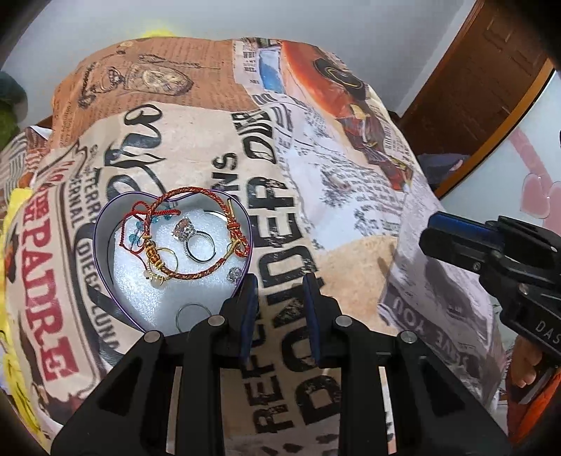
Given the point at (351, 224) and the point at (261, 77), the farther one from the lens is the point at (261, 77).
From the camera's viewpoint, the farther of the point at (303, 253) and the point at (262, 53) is the point at (262, 53).
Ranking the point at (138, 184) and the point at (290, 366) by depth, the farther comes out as the point at (138, 184).
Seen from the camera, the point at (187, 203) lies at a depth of 12 cm.
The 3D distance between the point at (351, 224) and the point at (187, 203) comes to 13 cm.
